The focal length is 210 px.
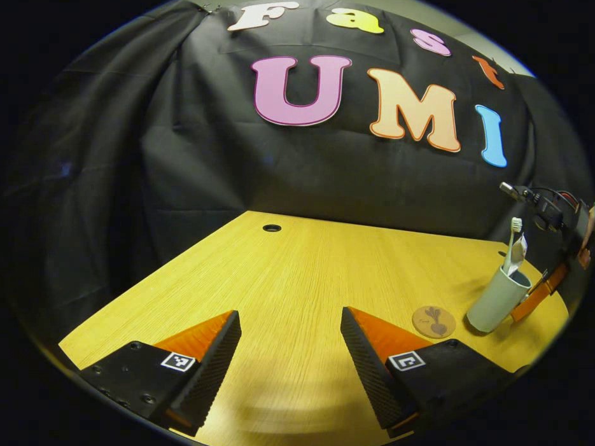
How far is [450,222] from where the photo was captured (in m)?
0.601

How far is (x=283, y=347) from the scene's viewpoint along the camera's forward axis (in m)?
0.195

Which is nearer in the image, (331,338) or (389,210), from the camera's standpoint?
(331,338)

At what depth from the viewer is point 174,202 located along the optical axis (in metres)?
0.625

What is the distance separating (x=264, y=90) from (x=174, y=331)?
27.52 inches

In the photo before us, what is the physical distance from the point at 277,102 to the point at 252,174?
0.272m

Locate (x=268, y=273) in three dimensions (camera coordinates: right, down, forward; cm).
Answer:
(-5.2, 10.2, 35.0)

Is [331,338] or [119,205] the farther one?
[119,205]

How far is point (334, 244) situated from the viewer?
49.0cm

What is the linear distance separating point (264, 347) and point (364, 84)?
0.750 meters

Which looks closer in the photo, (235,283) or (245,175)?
(235,283)

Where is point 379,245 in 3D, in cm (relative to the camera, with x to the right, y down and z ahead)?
(21.6, 6.7, 50.2)

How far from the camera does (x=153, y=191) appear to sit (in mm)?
613

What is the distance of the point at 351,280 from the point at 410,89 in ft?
2.230

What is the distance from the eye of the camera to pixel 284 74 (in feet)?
1.550

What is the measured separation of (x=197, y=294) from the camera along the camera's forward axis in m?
0.270

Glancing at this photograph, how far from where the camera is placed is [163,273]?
0.306 m

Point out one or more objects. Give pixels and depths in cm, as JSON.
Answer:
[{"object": "coaster", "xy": [433, 321], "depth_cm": 23.0}, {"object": "desktop", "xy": [293, 278], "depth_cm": 33.8}]
